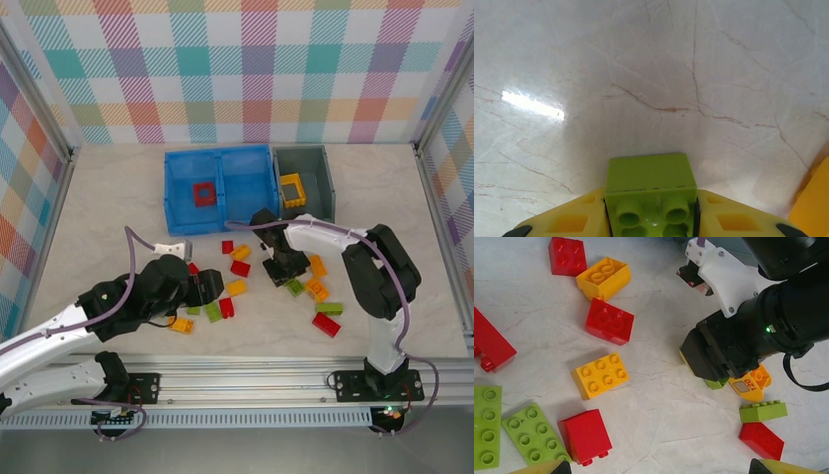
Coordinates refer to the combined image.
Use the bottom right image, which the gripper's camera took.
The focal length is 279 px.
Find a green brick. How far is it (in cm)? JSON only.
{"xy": [763, 409], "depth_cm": 36.9}
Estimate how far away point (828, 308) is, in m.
0.186
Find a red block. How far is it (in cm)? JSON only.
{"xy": [585, 436], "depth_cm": 23.9}
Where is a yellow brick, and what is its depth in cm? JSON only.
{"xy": [599, 375], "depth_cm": 26.9}
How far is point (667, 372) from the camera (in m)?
0.336
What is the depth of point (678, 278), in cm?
37.4
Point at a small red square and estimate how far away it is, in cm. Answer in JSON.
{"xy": [568, 256], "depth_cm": 27.5}
